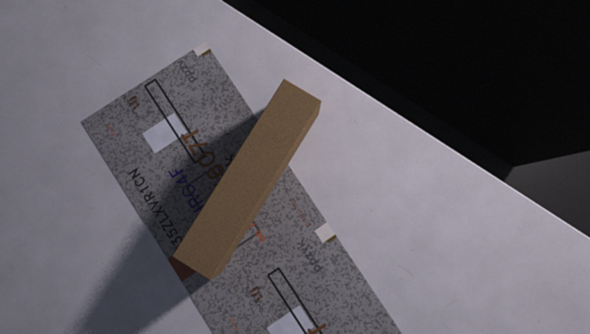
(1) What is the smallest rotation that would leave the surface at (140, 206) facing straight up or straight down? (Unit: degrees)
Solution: 0
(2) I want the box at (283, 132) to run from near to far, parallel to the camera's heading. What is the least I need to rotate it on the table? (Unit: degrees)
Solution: 36
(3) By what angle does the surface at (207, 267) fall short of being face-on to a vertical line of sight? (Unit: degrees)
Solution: 0
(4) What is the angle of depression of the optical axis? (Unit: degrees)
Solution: 84
